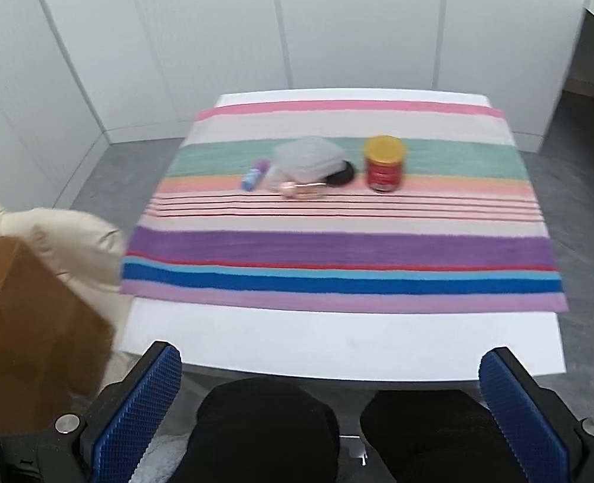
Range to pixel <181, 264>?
46.6cm

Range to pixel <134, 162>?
134.7cm

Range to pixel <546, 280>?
37.5cm

